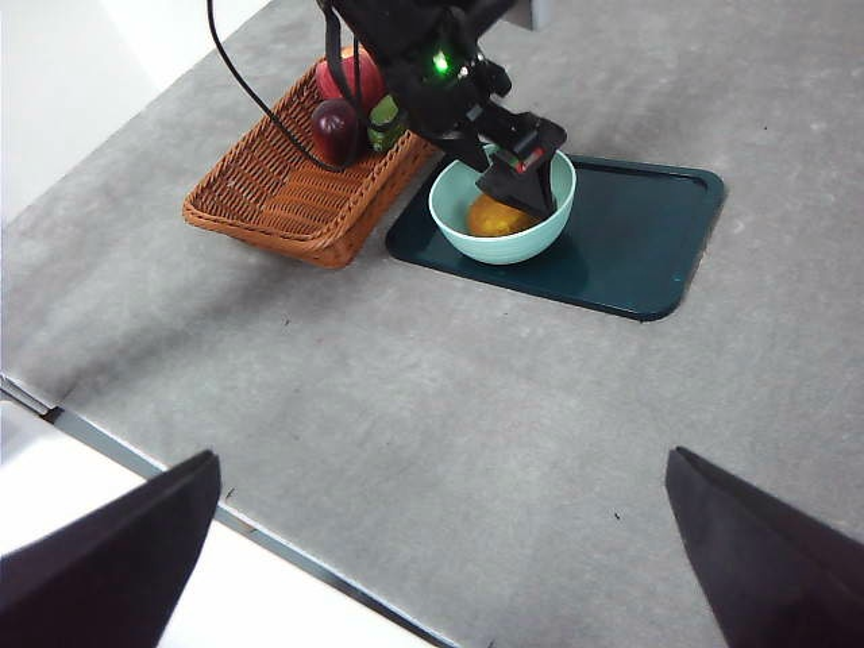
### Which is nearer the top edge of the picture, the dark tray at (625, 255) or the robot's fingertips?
the dark tray at (625, 255)

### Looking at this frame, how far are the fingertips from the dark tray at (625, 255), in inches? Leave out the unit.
15.8

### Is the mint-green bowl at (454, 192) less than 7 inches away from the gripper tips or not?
no

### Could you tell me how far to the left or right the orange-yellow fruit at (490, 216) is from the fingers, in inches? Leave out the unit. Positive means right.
+1.5

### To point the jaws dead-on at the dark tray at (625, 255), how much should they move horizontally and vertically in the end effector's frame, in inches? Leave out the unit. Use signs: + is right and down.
(+5.8, +2.2)

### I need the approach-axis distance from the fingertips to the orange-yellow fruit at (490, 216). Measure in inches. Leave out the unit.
15.2

